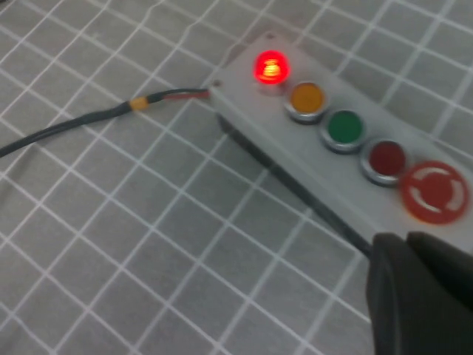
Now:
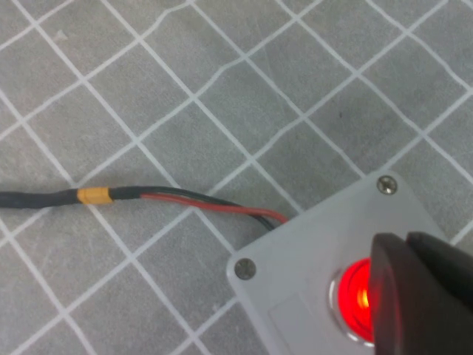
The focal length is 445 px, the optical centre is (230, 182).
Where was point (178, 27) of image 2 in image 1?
[159, 14]
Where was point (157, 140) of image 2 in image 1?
[163, 72]
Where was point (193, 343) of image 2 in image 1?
[209, 160]
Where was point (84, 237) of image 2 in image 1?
[138, 126]
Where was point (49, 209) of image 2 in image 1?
[116, 118]
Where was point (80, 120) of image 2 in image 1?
[119, 73]
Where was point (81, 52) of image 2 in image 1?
[109, 40]
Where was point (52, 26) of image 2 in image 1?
[90, 31]
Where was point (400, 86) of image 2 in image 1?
[286, 13]
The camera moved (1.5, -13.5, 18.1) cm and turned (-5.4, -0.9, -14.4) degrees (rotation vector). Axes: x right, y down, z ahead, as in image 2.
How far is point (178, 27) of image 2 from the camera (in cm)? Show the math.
In image 1: (159, 14)
Lens distortion: small
With the camera's turn undone = (159, 14) rotated by (5.4, 0.9, 14.4) degrees = (214, -47)
Disparity in y = -47 - 27 = -74 px
Pixels from centre = -47 - 182 = -229 px
Depth = (focal length * move down - pixels from centre * move ahead) / disparity = (445 * (-13.5) - (-229) * 18.1) / (-74) = (-6007.5 - (-4144.9)) / (-74) = -1862.6 / (-74) = 25.2 cm
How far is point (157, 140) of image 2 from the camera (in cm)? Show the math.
In image 1: (163, 72)
Lens distortion: small
With the camera's turn undone = (163, 72) rotated by (5.4, 0.9, 14.4) degrees = (204, 14)
Disparity in y = 14 - 140 = -126 px
Pixels from centre = 14 - 182 = -168 px
Depth = (focal length * move down - pixels from centre * move ahead) / disparity = (445 * (-13.5) - (-168) * 18.1) / (-126) = (-6007.5 - (-3040.8)) / (-126) = -2966.7 / (-126) = 23.5 cm
